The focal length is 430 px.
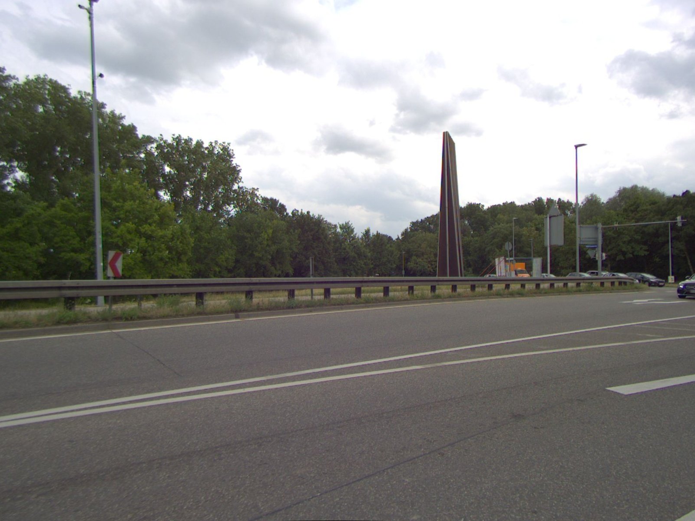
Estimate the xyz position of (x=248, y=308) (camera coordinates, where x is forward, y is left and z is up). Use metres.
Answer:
(9.93, 2.33, -1.09)

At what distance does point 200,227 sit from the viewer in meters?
58.5

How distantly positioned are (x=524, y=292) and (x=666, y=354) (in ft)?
42.3

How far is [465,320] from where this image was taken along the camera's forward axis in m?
10.2

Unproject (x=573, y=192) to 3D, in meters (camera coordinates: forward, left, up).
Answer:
(26.38, -13.72, 3.95)

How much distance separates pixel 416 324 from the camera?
9.29 m

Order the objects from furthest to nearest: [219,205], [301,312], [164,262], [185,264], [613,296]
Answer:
1. [219,205]
2. [185,264]
3. [164,262]
4. [613,296]
5. [301,312]

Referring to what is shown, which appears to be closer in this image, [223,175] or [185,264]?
[185,264]

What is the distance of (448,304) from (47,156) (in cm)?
6918

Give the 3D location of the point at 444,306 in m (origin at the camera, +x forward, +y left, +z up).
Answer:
(12.99, -2.91, -1.33)

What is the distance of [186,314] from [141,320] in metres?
0.89

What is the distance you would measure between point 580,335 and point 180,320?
7.92m

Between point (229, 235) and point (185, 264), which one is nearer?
point (185, 264)

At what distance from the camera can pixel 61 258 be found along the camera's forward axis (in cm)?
4947

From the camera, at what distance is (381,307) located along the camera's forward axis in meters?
12.1

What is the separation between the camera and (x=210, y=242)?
196ft

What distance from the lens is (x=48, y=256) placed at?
145 feet

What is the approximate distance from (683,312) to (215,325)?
14.3 meters

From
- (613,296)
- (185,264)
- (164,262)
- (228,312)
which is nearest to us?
(228,312)

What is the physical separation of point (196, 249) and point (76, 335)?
5490 centimetres

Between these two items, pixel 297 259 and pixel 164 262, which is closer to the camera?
pixel 164 262

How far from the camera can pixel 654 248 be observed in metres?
67.1

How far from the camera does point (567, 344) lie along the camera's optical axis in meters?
7.61
